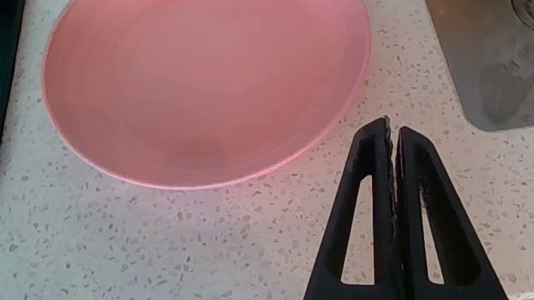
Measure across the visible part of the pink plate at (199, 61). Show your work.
Physical size ≈ 20.4 cm
Edges: (48, 112), (365, 7)
Size in pixels = √((365 - 48)² + (112 - 7)²) = 334 px
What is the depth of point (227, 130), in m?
0.313
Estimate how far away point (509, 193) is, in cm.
29.2
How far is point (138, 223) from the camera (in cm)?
28.6
